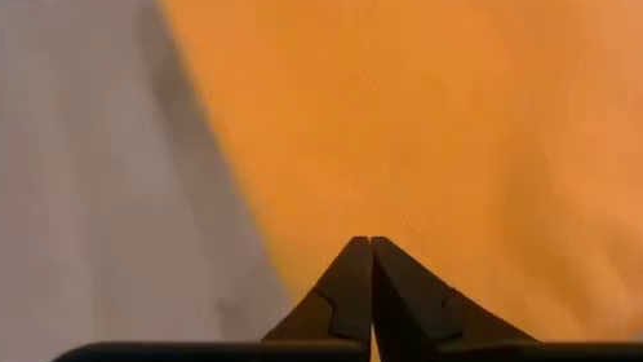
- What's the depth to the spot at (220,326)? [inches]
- about 5.9 in
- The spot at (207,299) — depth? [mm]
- about 153 mm
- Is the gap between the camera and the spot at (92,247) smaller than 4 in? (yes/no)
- no
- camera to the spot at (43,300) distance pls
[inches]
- about 6.6 in
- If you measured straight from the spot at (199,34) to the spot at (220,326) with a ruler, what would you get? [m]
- about 0.126 m
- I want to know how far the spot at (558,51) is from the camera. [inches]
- about 5.9 in
